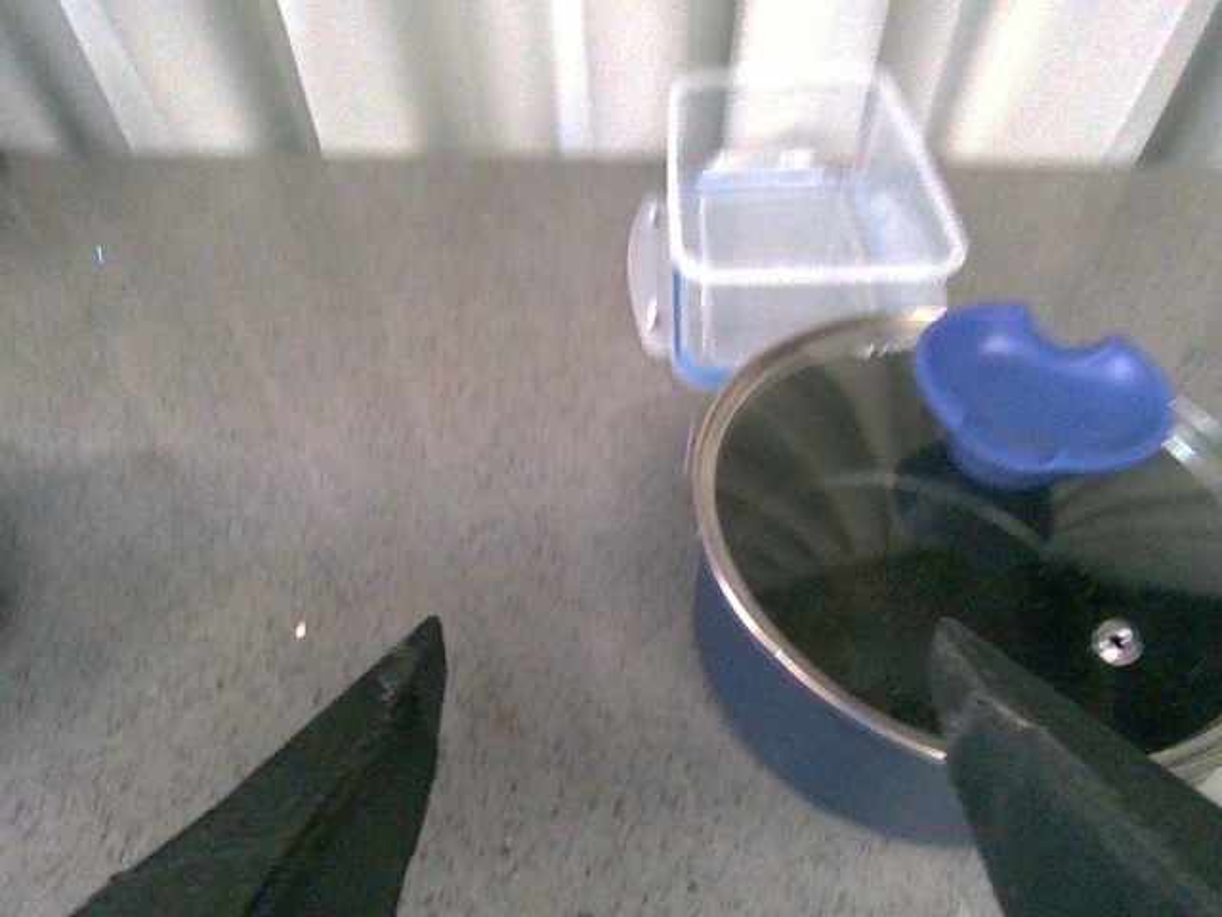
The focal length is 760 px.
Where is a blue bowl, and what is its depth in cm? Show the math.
Position in the image: (1033, 411)
Endpoints: (932, 411), (1157, 365)
Size in pixels = sqrt((1157 - 932)^2 + (411 - 365)^2) = 230 px
Real size ≈ 6.1 cm
Depth = focal length * real size / size in pixels = 760 * 6.1 / 230 = 20.2 cm
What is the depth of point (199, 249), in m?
0.501
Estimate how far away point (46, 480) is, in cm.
37.0
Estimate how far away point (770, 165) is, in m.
0.523
